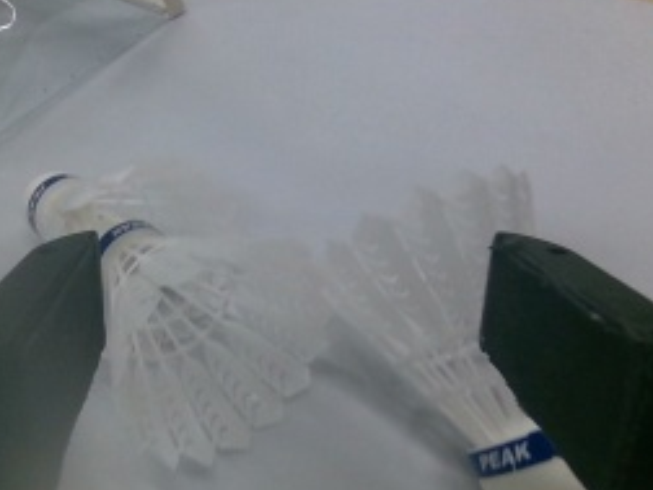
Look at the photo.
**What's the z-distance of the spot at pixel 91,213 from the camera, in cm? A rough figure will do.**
19cm

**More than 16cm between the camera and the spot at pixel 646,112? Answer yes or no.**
Yes

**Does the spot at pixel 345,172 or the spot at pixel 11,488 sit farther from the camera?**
The spot at pixel 345,172

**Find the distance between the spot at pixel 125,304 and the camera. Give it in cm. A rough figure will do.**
17cm

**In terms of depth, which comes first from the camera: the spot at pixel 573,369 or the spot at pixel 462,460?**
The spot at pixel 573,369

